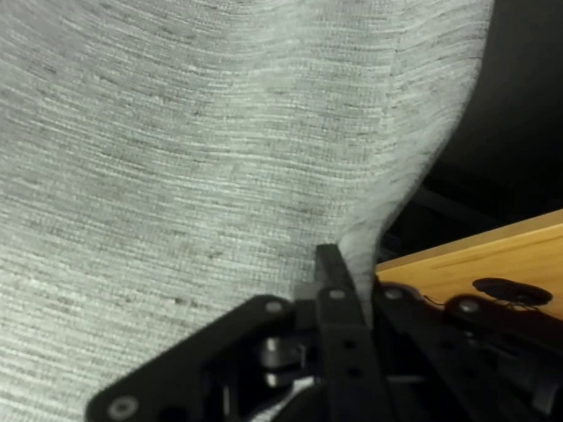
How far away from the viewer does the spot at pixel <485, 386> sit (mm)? 87 millimeters
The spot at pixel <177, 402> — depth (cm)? 8.7 centimeters
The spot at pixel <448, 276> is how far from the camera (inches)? 68.7 inches
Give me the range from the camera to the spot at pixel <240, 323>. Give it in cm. 11.2 centimeters
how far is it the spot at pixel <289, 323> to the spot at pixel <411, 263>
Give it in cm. 175.2 centimeters
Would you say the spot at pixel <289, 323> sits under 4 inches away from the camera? No
